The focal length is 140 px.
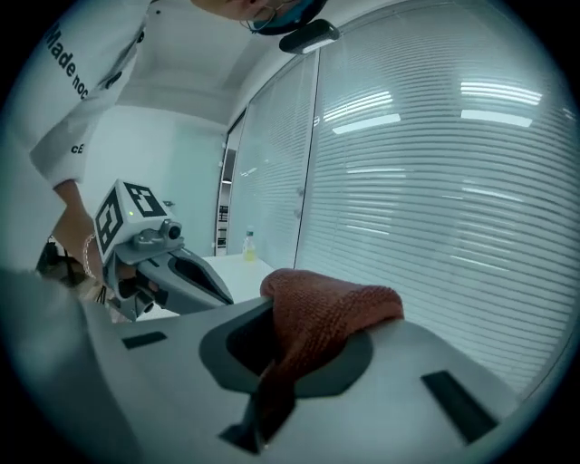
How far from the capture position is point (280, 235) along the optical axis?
752mm

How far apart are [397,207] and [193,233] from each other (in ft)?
8.19

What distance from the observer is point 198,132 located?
5.413ft

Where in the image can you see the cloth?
[319,317]

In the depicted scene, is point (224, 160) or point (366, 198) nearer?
point (366, 198)

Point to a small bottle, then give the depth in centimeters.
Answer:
(247, 244), 79.3 centimeters

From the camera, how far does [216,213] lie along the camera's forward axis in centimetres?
212.6

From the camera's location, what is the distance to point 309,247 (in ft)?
1.98

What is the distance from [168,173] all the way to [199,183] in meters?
0.52

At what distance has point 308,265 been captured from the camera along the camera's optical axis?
61.2cm

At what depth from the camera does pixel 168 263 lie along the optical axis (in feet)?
0.37

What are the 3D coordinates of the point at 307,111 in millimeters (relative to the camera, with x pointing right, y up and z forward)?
(83, 589, 546)

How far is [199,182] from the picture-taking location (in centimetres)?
187.2

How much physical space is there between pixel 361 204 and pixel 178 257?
1.557 feet

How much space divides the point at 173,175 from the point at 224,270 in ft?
6.68

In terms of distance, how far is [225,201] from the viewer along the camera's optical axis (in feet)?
7.18

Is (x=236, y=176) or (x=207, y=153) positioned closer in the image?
(x=236, y=176)

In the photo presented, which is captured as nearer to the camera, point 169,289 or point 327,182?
point 169,289

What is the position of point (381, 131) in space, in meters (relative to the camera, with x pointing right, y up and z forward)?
(0.288, 0.315, 0.335)
